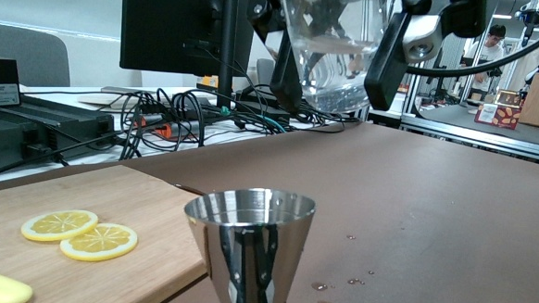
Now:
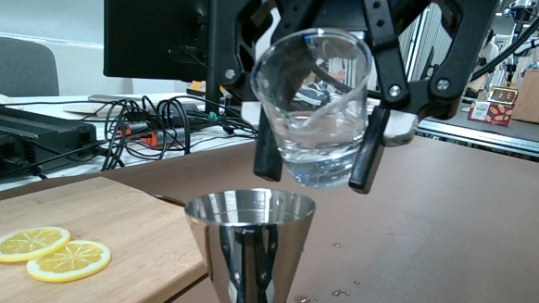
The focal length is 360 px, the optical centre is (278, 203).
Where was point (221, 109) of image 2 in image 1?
[233, 104]
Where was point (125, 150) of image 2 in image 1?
[141, 141]
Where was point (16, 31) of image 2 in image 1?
[28, 21]
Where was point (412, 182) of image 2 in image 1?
[421, 180]
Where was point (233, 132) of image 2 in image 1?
[245, 126]
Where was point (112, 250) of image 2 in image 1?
[138, 234]
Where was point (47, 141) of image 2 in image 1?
[69, 129]
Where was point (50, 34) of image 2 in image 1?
[62, 26]
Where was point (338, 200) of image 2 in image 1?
[349, 195]
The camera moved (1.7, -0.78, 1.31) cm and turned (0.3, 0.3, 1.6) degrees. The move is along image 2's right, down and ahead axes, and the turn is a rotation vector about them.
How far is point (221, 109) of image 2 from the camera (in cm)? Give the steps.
In image 1: (233, 104)
Lens distortion: small
Without the rotation = (233, 104) rotated by (-0.3, -0.3, -1.6) degrees = (228, 107)
Disparity in x = 228 - 221 = 7 px, too small to triangulate
Depth by eye ≈ 101.5 cm
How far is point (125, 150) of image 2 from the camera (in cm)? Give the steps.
In image 1: (141, 141)
Lens distortion: small
Without the rotation = (141, 141) rotated by (-0.3, -0.3, -1.6) degrees = (137, 147)
Disparity in x = 137 - 125 = 12 px
Pixels from centre = 137 - 278 = -141 px
Depth = (focal length * move right - pixels from centre * move ahead) / disparity = (360 * 1.7 - (-141) * 1.31) / 12 = (612 - (-184.71)) / 12 = 796.71 / 12 = 66.4 cm
